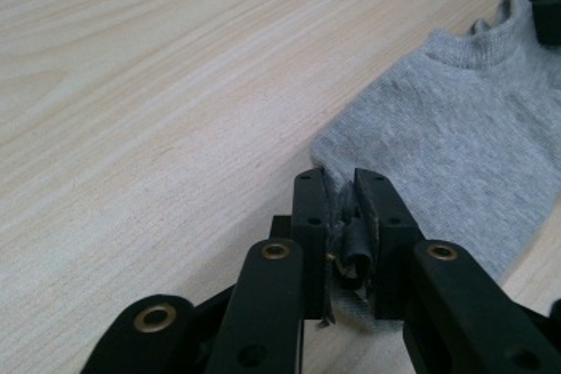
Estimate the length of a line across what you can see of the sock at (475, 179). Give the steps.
True size: about 7.5 cm
Opposite edges: (386, 73), (528, 242)
Size in pixels = sqrt((528 - 386)^2 + (242 - 73)^2) = 221 px
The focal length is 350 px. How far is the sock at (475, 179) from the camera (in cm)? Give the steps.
Distance from the camera = focal length * true size / size in pixels = 350 * 7.5 / 221 = 11.9 cm
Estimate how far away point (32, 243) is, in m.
0.11
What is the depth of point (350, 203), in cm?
9.7
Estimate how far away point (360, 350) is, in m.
0.11
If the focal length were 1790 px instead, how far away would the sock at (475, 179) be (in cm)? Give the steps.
Distance from the camera = focal length * true size / size in pixels = 1790 * 7.5 / 221 = 60.7 cm
